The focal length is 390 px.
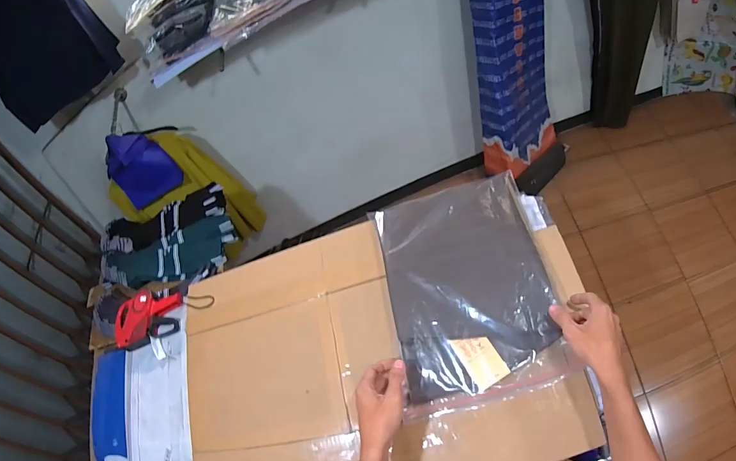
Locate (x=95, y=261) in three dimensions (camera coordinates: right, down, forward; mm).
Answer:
(-1516, 138, 1773)

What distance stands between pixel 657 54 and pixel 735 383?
5.731 feet

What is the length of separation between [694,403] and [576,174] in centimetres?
122.4

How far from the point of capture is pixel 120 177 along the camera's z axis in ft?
4.30

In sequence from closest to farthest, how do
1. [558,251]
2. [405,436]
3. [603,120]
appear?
[405,436] < [558,251] < [603,120]

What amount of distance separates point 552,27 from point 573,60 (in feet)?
0.66

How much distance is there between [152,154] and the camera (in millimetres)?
1303

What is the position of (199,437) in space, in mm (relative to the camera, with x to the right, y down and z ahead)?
(-354, 399, 655)

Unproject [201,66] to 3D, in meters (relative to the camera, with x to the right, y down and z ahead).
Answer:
(-0.656, -0.622, 1.312)

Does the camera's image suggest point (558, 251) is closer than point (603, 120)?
Yes

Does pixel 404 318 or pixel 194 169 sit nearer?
pixel 404 318

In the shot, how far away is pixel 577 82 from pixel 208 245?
1775 millimetres

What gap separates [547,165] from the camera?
1752mm

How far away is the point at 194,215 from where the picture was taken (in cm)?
112.5

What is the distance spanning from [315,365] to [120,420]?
0.62m

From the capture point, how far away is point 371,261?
71.5cm

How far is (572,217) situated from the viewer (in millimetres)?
1629

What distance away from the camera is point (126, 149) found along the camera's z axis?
1223 millimetres

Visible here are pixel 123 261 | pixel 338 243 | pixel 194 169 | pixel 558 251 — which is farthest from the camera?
pixel 194 169

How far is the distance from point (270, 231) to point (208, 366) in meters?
1.28

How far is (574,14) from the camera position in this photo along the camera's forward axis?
1435 millimetres

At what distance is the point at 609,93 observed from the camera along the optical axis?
1.55 meters

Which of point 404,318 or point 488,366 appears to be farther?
point 404,318
